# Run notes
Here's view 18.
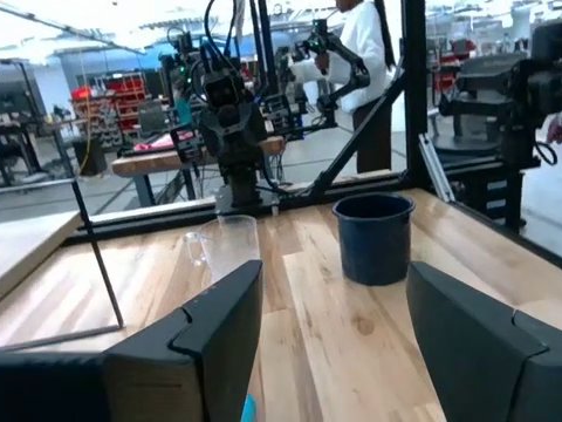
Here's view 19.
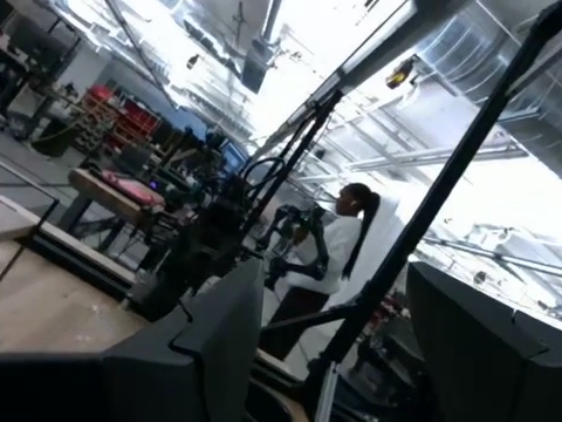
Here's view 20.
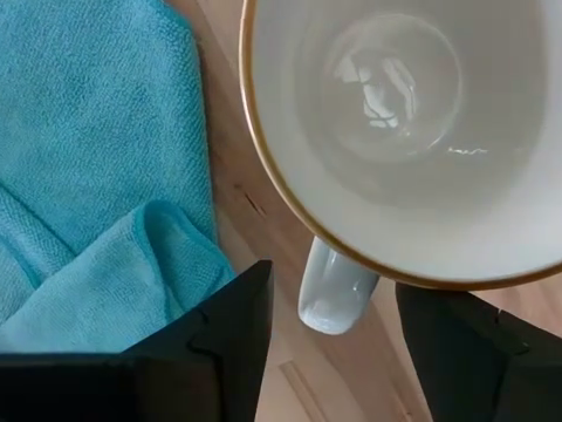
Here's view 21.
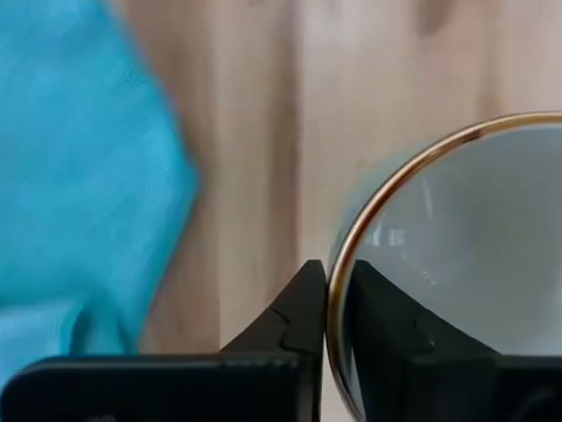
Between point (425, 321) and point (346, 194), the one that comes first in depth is point (425, 321).
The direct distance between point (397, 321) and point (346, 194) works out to 5.3 inches.
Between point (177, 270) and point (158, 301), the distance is 0.8 inches.
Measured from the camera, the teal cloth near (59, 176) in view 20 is 8.0 inches away.
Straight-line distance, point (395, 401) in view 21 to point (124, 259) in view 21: 7.0 inches.
